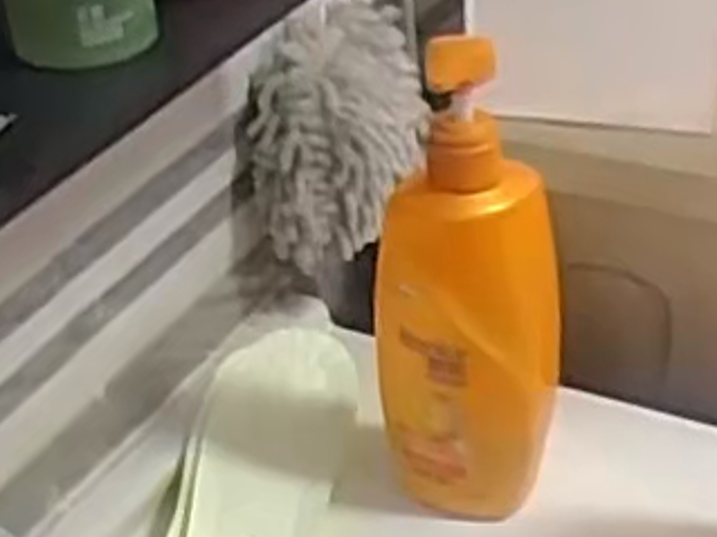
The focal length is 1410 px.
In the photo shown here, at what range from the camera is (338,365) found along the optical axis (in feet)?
2.786

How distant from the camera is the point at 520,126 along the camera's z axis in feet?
2.890

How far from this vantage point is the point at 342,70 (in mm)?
821

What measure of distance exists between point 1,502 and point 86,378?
0.266ft

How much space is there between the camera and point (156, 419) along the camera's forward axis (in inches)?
31.68

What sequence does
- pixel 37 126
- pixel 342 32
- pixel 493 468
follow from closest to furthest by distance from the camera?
pixel 37 126 → pixel 493 468 → pixel 342 32

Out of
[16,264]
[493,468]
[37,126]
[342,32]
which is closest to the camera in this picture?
[37,126]

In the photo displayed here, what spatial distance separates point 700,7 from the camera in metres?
0.824

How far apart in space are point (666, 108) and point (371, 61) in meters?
0.181

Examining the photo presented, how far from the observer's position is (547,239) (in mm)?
697

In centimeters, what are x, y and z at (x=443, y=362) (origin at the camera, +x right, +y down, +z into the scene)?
(4.3, 4.8, 71.5)

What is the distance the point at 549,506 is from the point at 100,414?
25.4cm

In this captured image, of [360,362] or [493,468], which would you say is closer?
[493,468]

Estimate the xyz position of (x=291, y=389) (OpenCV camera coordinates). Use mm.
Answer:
(-40, 72, 835)

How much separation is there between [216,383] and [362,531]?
126mm

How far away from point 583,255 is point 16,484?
361 millimetres

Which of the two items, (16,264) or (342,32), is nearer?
(16,264)

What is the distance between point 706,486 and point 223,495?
0.878ft

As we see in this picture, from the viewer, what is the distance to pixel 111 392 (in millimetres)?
766

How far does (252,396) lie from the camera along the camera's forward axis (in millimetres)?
822

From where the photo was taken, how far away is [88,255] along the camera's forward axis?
73.1 cm

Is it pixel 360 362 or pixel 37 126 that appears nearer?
pixel 37 126

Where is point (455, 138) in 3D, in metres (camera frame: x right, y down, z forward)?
(0.045, -0.060, 0.667)
